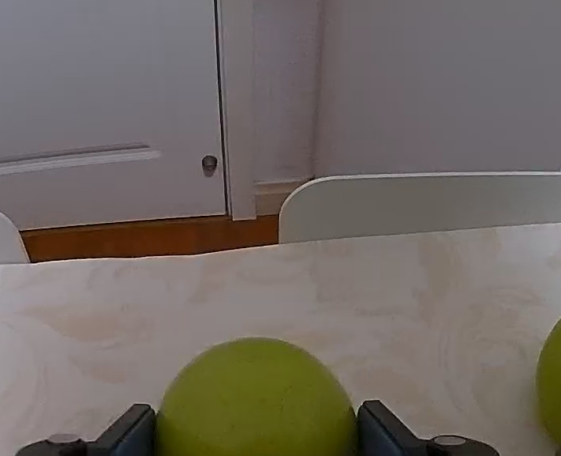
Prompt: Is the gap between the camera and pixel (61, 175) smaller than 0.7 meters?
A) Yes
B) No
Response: B

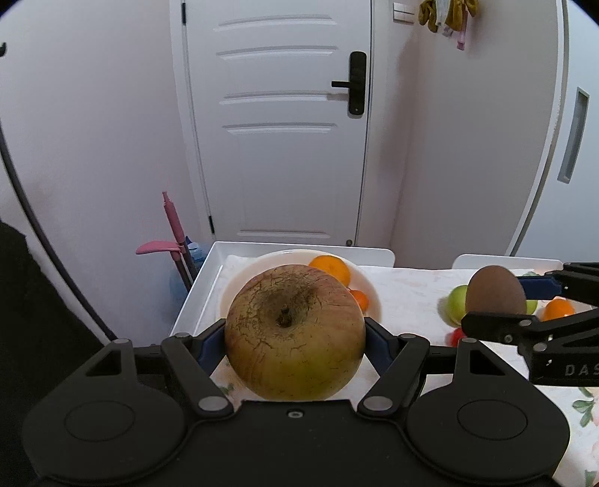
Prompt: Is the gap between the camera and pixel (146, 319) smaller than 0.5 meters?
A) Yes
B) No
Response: B

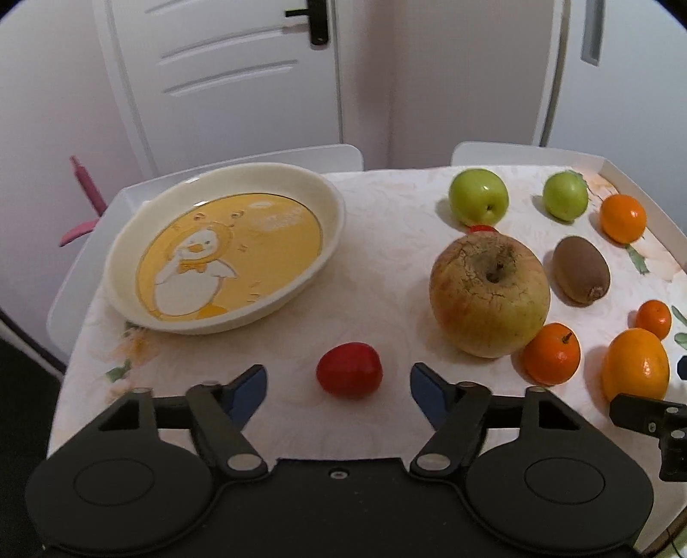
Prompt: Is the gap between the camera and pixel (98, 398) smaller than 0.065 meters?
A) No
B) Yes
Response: A

